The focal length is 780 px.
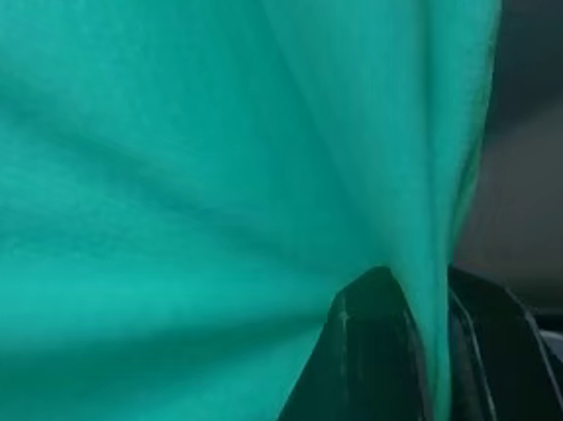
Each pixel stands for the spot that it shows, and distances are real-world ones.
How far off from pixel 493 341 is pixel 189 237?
0.046 meters

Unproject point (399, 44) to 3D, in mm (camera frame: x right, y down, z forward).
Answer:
(12, -17, 79)

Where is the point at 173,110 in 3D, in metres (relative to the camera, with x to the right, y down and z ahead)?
(-0.014, -0.013, 0.104)

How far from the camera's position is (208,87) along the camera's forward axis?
0.341 feet

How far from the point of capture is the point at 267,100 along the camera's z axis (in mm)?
103

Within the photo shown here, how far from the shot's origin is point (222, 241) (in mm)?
104

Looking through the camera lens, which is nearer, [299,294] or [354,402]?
[354,402]

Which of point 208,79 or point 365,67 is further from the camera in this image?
point 208,79

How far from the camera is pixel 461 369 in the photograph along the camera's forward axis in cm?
7.1

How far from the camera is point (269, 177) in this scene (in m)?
0.102

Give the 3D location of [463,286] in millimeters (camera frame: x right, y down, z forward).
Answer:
(19, 8, 77)

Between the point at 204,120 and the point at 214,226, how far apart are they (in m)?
0.014

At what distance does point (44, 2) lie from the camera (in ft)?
0.342

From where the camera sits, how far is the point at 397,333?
0.074m

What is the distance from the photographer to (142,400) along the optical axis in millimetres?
102

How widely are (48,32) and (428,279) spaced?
0.060 meters

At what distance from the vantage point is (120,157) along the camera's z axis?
103 millimetres

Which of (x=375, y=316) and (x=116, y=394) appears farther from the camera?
(x=116, y=394)

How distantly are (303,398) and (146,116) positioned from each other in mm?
47

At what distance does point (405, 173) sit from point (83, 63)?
0.158 ft
